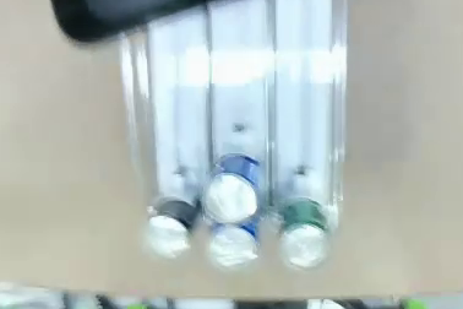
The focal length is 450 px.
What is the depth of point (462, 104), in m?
0.54
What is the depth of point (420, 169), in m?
0.57
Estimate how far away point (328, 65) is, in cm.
51.8
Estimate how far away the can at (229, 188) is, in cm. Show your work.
Physical size ~ 4.9 cm
Endpoints: (206, 188), (258, 190)
Apparent size = sqrt((258 - 206)**2 + (190 - 188)**2) = 52 px
Depth = focal length * physical size / apparent size = 450 * 4.9 / 52 = 42.4 cm
